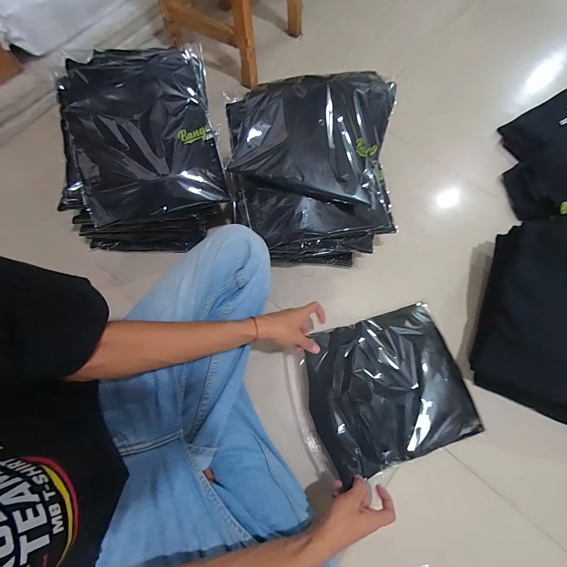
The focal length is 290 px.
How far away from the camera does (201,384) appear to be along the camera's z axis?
1.637ft

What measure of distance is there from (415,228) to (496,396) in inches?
16.07

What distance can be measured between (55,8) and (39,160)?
42.9 centimetres

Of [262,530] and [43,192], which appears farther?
[43,192]

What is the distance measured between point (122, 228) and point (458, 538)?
0.906 m

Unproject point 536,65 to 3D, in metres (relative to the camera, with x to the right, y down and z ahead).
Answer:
(1.557, -1.340, 1.789)

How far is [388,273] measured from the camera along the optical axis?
2.254ft

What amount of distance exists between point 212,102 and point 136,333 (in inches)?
31.87

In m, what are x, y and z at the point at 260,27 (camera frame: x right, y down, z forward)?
(-0.075, -0.837, 0.950)

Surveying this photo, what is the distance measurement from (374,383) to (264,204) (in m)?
0.421

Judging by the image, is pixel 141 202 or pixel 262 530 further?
pixel 141 202

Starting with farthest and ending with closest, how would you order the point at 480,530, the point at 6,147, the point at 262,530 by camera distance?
the point at 6,147, the point at 480,530, the point at 262,530

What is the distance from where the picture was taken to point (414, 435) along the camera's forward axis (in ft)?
1.831

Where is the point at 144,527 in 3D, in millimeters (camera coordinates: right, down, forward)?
(-195, 343, 409)

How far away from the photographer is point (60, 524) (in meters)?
0.283

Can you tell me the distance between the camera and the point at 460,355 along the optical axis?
0.616 m

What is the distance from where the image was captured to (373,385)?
1.910 ft

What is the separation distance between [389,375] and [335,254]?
28.7 cm

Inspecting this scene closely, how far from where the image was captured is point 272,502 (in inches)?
18.17

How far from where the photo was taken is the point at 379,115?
56.7cm

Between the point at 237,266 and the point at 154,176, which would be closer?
the point at 237,266

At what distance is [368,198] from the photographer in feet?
1.764

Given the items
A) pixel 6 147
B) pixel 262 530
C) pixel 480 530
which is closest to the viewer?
pixel 262 530
